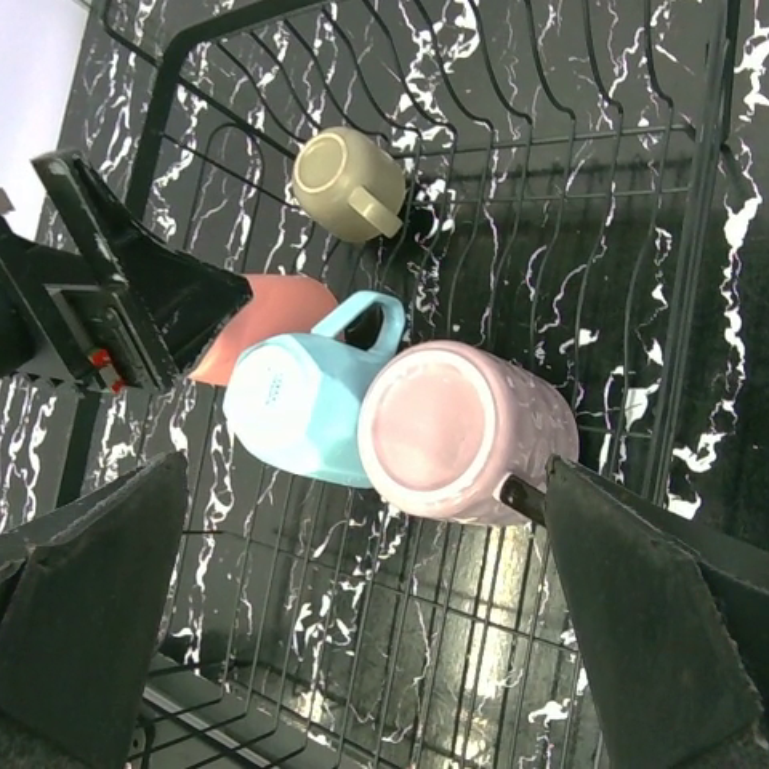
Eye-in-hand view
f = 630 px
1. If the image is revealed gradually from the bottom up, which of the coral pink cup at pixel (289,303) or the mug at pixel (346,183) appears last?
the mug
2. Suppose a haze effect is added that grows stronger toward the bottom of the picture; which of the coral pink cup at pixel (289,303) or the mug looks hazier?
the coral pink cup
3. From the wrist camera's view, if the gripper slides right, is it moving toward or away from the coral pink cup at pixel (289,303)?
away from
